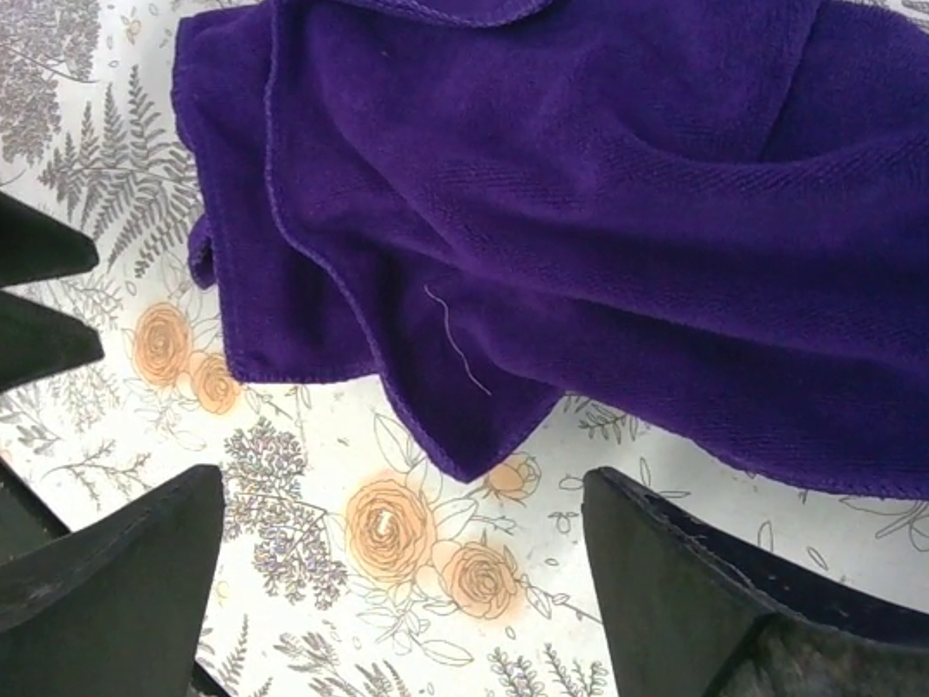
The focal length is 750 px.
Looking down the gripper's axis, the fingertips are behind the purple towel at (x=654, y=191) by 8 cm.
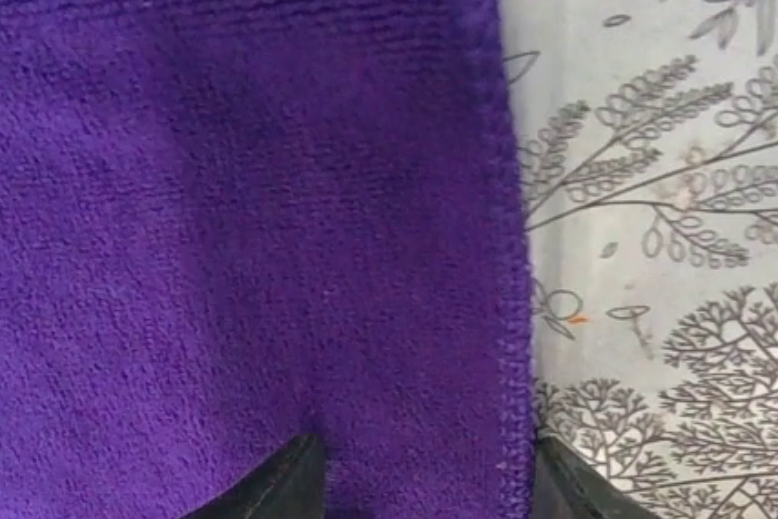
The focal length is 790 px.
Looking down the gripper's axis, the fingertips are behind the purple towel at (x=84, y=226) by 2 cm.
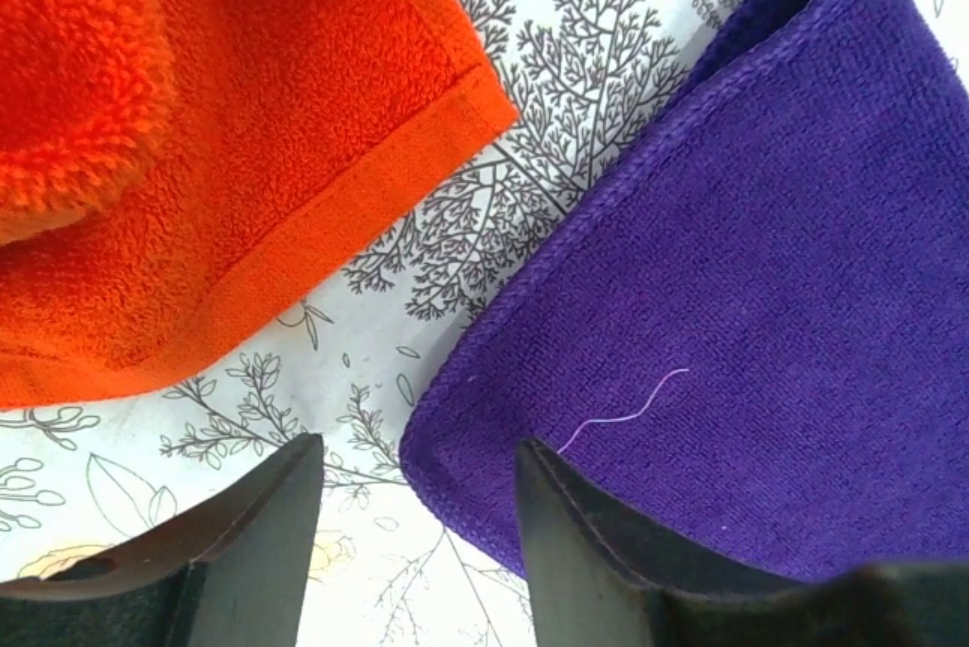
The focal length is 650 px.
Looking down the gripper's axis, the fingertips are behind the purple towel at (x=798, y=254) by 4 cm.
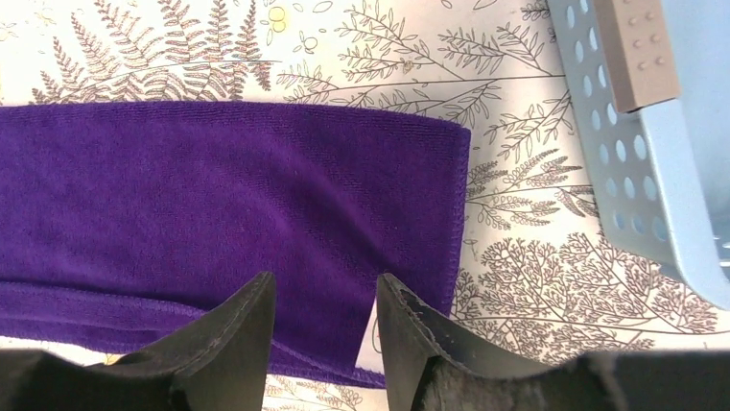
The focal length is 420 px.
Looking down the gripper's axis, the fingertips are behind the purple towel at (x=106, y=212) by 8 cm.
